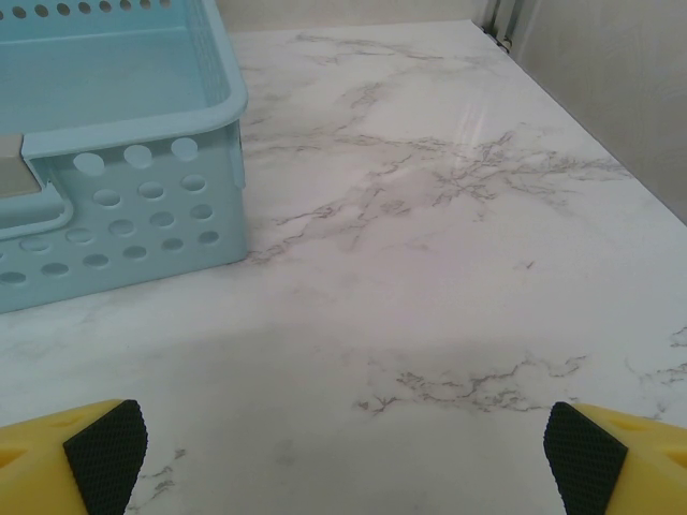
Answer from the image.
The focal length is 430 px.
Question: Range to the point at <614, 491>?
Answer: around 7 centimetres

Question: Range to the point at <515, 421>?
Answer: around 16 centimetres

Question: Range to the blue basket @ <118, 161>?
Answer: around 13 centimetres

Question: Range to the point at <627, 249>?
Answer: around 22 centimetres

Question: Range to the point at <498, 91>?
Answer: around 32 centimetres

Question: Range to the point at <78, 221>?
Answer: around 15 centimetres

